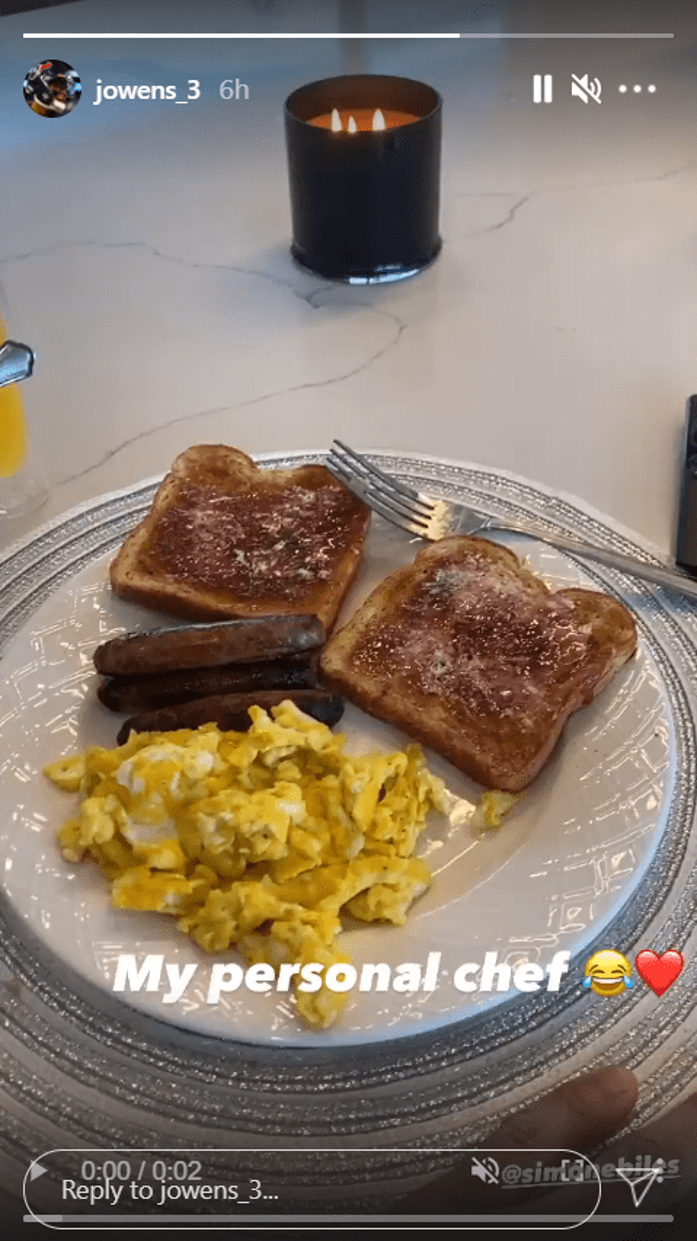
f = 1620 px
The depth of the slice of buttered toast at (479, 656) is 0.638 meters.
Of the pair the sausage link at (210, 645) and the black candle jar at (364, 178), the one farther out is the black candle jar.
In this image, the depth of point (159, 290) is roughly 0.961 meters.
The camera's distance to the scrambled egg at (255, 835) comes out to 0.535 meters.
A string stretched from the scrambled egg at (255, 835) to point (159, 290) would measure 0.509 meters.
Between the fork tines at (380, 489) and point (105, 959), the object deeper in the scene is the fork tines at (380, 489).
